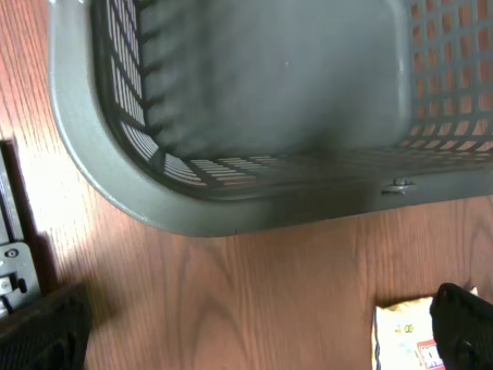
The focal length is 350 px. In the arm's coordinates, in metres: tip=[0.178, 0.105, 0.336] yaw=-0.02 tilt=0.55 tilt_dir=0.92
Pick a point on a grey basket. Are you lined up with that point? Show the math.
Grey basket: at (447, 112)
Going straight down, the gripper lands at: (197, 244)
Offset right in the picture ≈ 0.343 m
Offset up in the picture ≈ 0.115 m
Picture right, in the arm's axes = (cos(yaw), sin(yaw)) = (cos(-0.02), sin(-0.02)) = (1.000, -0.020)
Picture up, in the arm's axes = (-sin(yaw), cos(yaw)) = (0.020, 1.000)
Move = offset right × picture right + offset up × picture up = 0.343 × (1.000, -0.020) + 0.115 × (0.020, 1.000) = (0.345, 0.108) m
New position = tip + move = (0.178, 0.105) + (0.345, 0.108) = (0.523, 0.213) m
Distance to move = √(0.345² + 0.108²) = 0.362 m
Lined up (within 0.02 m)? 0.362 ≥ 0.02, so no
